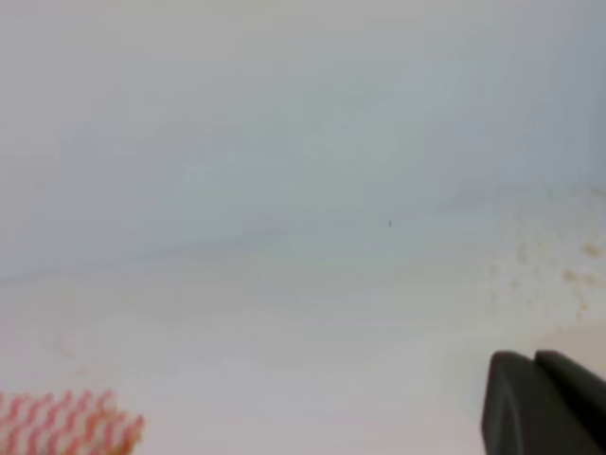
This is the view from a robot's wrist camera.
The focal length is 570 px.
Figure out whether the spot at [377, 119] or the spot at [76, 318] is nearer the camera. In the depth comparison of the spot at [76, 318] and the spot at [377, 119], the closer one is the spot at [76, 318].
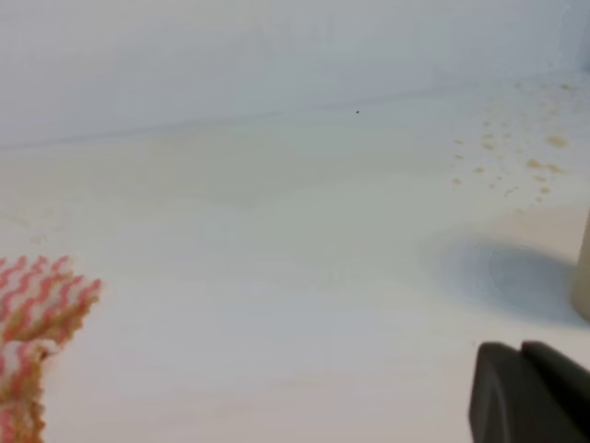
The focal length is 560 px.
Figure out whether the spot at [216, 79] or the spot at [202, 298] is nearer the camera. In the depth comparison of the spot at [202, 298] and the spot at [216, 79], the closer one is the spot at [202, 298].
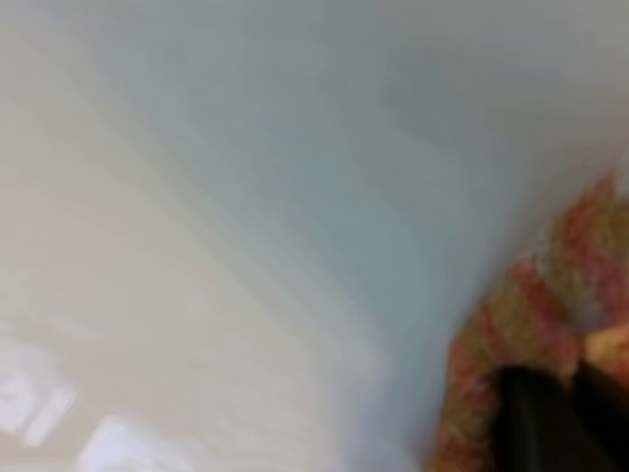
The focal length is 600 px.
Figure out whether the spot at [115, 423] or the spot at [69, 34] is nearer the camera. In the depth comparison of the spot at [69, 34] and the spot at [115, 423], the closer one is the spot at [69, 34].
